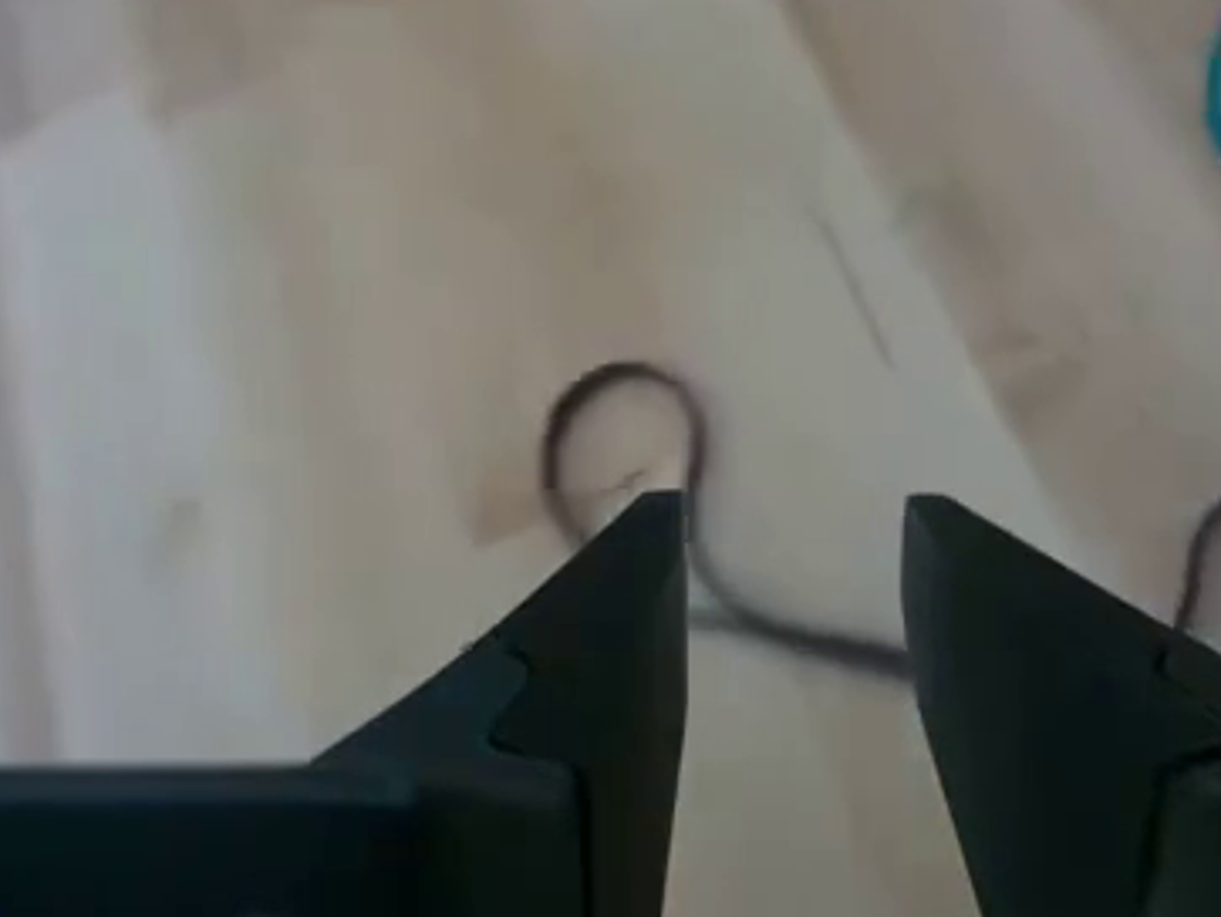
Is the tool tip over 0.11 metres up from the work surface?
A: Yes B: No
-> B
